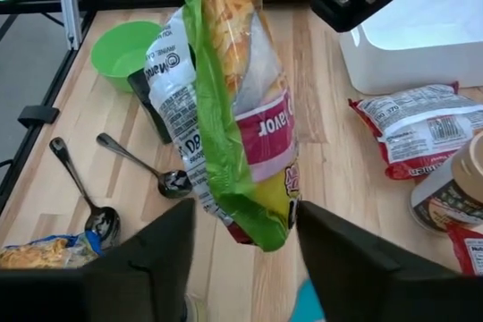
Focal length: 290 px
[request] Gripper needs to go left or right to reach the packet at (423, 120)?
[reply] right
[request] Gripper needs to go left or right to reach the snack bag at (221, 98)?
[reply] left
[request] What's the approach distance from the fingertips to the packet at (423, 120)?
[reply] 21.3 centimeters
[request] Figure out if the end effector must move up or down in its own image frame to point at the snack bag at (221, 98).
[reply] up
